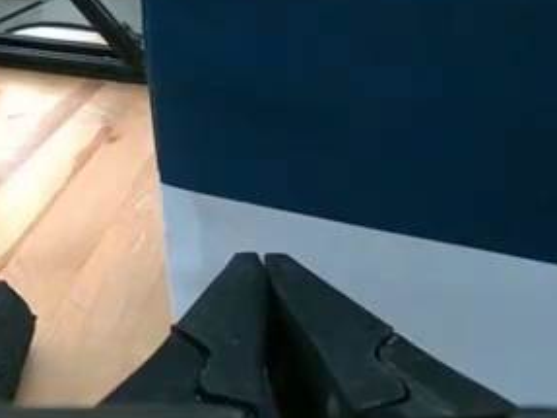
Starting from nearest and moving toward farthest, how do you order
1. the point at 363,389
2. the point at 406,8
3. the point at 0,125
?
the point at 363,389 → the point at 406,8 → the point at 0,125

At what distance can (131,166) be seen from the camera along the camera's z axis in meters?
0.518

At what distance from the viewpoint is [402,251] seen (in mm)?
161

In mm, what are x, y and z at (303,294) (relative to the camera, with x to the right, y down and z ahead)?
(3, 11, 87)

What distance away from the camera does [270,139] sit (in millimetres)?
150

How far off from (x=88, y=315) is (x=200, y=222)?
211mm

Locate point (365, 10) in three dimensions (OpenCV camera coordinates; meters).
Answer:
(0.017, -0.040, 0.129)

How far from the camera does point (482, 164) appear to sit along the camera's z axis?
0.144 metres

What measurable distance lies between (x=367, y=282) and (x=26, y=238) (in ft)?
1.010

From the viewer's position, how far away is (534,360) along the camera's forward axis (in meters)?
0.171

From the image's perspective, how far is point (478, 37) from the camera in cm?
12.8

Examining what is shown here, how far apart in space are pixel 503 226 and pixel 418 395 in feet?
0.323

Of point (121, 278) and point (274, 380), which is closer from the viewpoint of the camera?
point (274, 380)

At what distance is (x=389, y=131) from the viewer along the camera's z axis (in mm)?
143

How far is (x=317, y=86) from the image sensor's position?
0.461 ft

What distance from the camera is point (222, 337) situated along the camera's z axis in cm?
7.4

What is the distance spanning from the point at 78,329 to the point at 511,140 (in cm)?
27.0

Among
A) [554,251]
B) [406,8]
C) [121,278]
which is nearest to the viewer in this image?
[406,8]

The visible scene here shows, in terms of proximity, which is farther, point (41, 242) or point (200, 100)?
point (41, 242)

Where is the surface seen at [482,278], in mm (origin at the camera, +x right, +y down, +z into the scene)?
(48, 17, 161)

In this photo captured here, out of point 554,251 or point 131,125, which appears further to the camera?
point 131,125

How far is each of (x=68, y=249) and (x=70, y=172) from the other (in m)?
0.114

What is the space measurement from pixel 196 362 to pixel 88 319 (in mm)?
302
